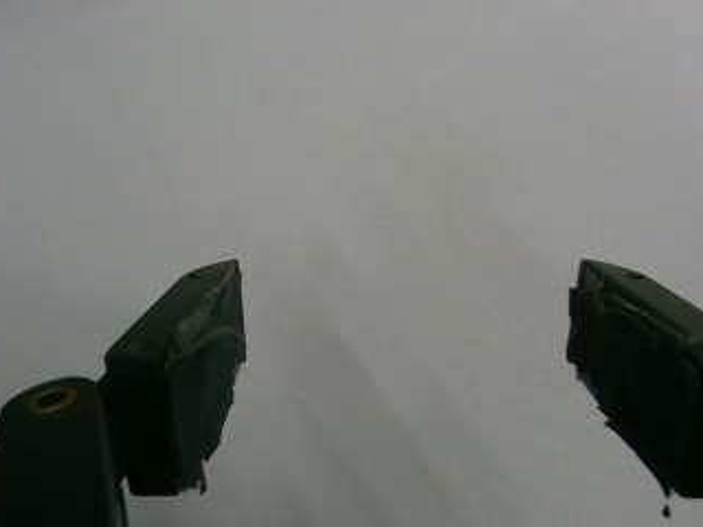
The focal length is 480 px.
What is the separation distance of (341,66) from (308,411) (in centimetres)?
16.8

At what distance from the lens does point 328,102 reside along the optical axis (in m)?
0.231

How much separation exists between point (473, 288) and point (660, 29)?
0.716ft

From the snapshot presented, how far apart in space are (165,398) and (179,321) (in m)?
0.012

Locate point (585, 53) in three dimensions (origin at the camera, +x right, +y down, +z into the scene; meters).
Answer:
(0.132, -0.118, 0.263)

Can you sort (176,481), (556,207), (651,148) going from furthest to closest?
(651,148), (556,207), (176,481)

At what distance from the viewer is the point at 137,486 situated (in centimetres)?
7.0

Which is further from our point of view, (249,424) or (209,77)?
(209,77)

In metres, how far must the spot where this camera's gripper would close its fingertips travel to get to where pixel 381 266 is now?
0.084

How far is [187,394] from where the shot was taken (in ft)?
0.240

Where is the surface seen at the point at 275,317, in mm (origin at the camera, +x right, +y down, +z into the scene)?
(-29, 20, 183)

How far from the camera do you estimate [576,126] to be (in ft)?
0.782

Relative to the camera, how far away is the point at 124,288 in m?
0.183

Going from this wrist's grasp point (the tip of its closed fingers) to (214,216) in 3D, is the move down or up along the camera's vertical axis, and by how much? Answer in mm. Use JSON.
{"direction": "up", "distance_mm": 26}

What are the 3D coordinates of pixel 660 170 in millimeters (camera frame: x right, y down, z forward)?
(153, -46, 230)

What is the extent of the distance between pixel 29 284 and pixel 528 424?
0.192 m

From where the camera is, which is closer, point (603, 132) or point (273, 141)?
point (273, 141)

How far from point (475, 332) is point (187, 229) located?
0.123m

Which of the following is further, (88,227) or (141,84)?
(141,84)

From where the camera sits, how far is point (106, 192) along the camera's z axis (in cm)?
19.9

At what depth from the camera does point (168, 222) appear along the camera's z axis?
0.643ft

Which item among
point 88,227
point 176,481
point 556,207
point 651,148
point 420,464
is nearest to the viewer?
point 176,481

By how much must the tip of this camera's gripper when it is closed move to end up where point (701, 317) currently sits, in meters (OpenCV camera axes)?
(0.042, 0.002, -0.040)

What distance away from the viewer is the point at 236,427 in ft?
0.541

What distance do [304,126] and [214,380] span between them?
6.42 inches

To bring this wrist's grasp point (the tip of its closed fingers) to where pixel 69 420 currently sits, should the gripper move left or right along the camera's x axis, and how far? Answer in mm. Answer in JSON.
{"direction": "left", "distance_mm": 48}

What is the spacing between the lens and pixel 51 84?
220 mm
